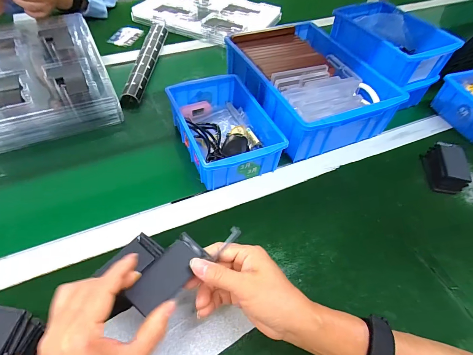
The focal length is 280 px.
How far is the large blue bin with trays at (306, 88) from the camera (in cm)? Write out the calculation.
Endpoints: (226, 38), (408, 99)
True span: about 35.8 cm
Apparent span = sqrt((408 - 226)^2 + (99 - 38)^2) = 192 px
Distance from the camera = focal length * true span / apparent span = 280 * 35.8 / 192 = 52.2 cm
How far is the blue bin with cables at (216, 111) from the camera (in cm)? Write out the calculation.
Endpoints: (202, 78), (249, 178)
True span: about 18.3 cm
Apparent span = sqrt((249 - 202)^2 + (178 - 78)^2) = 110 px
Distance from the camera = focal length * true span / apparent span = 280 * 18.3 / 110 = 46.6 cm
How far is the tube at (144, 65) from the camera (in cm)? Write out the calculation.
Endpoints: (161, 22), (126, 108)
True span: about 20.9 cm
Apparent span = sqrt((161 - 126)^2 + (108 - 22)^2) = 93 px
Distance from the camera = focal length * true span / apparent span = 280 * 20.9 / 93 = 62.9 cm
